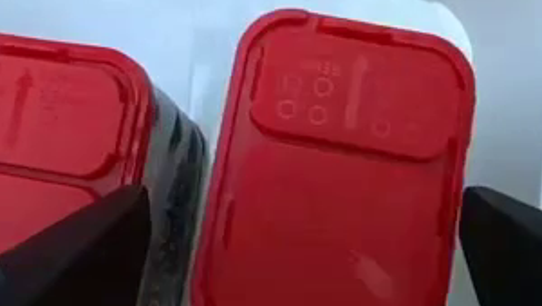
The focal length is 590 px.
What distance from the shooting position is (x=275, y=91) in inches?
4.28

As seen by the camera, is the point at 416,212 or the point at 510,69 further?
the point at 510,69

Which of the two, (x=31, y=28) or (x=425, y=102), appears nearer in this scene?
(x=425, y=102)

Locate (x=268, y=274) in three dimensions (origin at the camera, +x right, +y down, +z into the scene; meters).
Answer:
(-0.001, 0.021, 0.106)

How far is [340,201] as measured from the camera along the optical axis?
108 millimetres

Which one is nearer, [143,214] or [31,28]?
[143,214]

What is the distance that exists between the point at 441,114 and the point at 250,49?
0.038 meters

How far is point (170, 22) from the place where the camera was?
195 millimetres

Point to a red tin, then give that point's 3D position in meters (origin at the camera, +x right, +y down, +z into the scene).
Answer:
(327,192), at (0.010, 0.007, 0.108)

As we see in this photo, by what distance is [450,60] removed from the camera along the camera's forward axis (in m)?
0.112

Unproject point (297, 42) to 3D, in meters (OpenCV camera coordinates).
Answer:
(0.005, -0.021, 0.111)

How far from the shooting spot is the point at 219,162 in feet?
0.358

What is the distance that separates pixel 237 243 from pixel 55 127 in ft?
0.129

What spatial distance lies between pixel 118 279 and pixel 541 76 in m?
0.120

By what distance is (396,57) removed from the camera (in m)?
0.111

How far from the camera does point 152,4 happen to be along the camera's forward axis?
0.640ft

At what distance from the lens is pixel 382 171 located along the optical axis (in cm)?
10.9
